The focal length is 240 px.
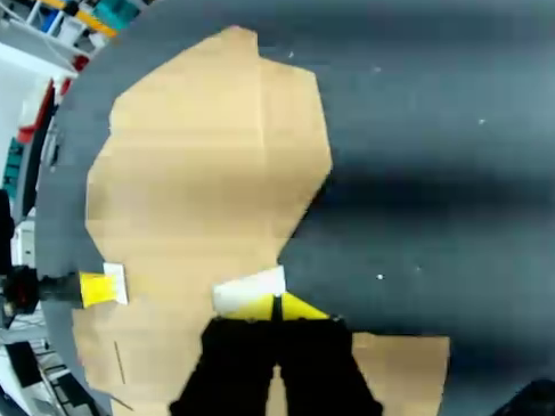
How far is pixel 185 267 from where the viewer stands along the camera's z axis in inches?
5.78

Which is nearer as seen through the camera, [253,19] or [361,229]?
[361,229]

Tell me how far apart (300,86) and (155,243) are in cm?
14.8

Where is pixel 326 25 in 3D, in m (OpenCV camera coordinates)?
(0.035, -0.127, 0.129)

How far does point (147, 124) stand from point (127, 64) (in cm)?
16.2

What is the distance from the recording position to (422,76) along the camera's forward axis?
103 millimetres

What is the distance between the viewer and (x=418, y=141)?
4.04 inches

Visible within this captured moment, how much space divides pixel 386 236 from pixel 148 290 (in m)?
0.17

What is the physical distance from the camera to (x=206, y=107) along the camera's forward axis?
155 millimetres

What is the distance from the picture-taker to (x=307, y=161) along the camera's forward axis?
4.84 inches

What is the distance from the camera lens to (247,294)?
126mm

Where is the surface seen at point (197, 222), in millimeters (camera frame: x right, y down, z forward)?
(-51, 10, 146)

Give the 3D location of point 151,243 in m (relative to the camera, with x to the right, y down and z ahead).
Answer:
(-0.096, 0.027, 0.162)

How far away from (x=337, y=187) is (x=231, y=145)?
7.0 cm

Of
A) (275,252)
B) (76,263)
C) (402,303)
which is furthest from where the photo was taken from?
(76,263)

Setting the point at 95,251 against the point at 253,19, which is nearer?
the point at 253,19

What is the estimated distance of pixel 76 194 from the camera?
242mm

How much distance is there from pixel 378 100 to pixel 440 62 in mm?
54

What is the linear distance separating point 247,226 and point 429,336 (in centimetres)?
11.5

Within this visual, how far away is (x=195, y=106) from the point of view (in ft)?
0.53

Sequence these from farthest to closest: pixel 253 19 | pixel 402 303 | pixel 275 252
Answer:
pixel 253 19, pixel 275 252, pixel 402 303

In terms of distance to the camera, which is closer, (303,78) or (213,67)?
(303,78)

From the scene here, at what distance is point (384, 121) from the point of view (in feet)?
0.36
